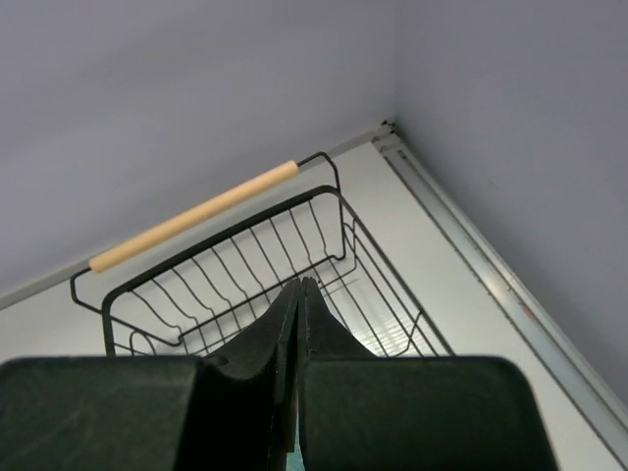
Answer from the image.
> which is nearer, the surface at (x=387, y=112) or the surface at (x=132, y=24)
A. the surface at (x=132, y=24)
B. the surface at (x=387, y=112)
A. the surface at (x=132, y=24)
> What's the z-distance of the surface at (x=264, y=66) from the camera?
A. 93.7 cm
B. 54.1 cm
B. 54.1 cm
> Of the two, the surface at (x=90, y=325) and the surface at (x=582, y=44), which is closest to the camera?
A. the surface at (x=90, y=325)
B. the surface at (x=582, y=44)
B. the surface at (x=582, y=44)
> In three-dimensional space, how far apart are the surface at (x=132, y=24) and the surface at (x=387, y=112)?
A. 11.6 cm
B. 42.9 cm
C. 27.8 cm
D. 17.9 cm
B. 42.9 cm
